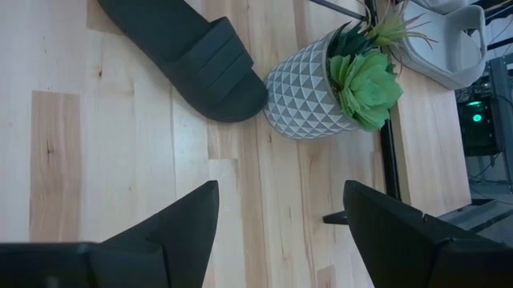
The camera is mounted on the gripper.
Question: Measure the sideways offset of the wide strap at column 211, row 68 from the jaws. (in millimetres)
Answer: left 63

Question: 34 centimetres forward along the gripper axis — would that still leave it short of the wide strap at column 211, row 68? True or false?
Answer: False

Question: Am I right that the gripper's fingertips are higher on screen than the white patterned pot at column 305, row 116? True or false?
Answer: False

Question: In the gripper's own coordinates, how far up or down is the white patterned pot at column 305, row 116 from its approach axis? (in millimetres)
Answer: down 28

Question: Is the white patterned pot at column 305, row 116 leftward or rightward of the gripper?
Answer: right

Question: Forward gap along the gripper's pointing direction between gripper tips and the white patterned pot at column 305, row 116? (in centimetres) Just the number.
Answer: 23.4

